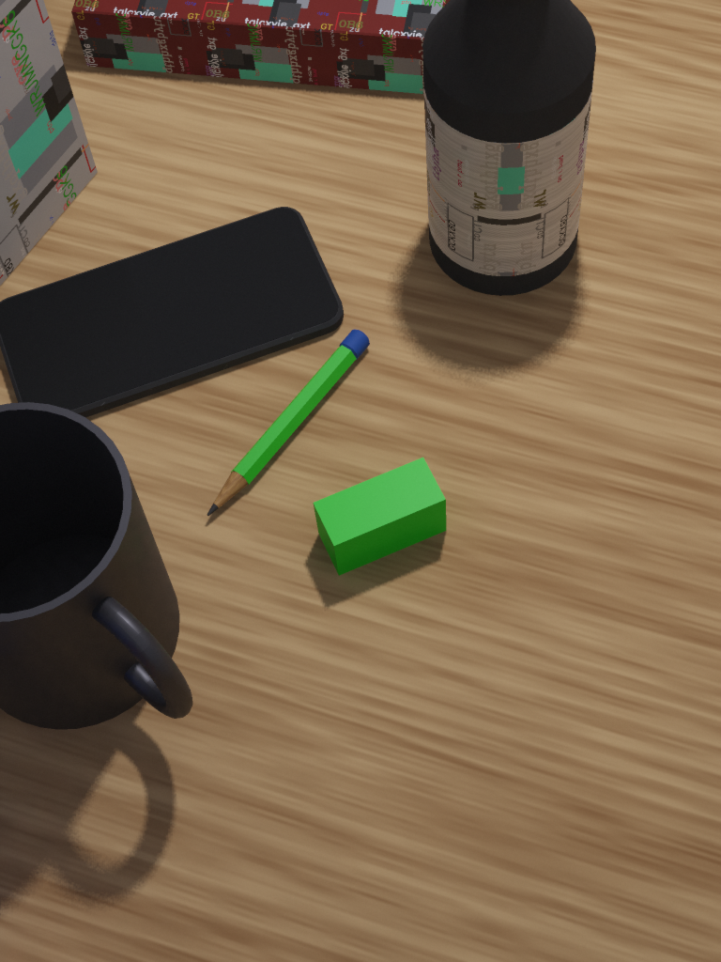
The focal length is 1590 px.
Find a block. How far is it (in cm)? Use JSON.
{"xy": [381, 516], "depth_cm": 64.3}
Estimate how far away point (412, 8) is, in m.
0.760
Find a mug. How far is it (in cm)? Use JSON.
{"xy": [56, 551], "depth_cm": 67.1}
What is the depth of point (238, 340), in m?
0.711
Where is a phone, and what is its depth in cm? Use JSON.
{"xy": [169, 315], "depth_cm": 72.0}
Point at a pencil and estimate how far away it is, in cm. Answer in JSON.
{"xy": [292, 416], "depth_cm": 68.9}
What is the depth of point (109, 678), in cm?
60.9
